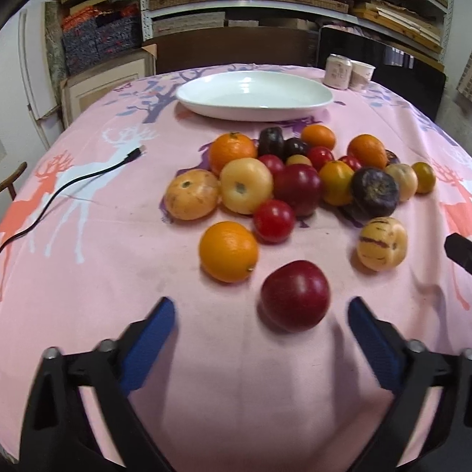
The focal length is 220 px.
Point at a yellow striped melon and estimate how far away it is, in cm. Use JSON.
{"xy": [382, 243], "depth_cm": 12.9}
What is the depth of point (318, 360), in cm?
11.4
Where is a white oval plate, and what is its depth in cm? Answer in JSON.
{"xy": [254, 94], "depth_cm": 34.5}
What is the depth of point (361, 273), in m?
0.151
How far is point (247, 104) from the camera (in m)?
0.308
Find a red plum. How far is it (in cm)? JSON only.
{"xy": [295, 294], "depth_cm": 10.5}
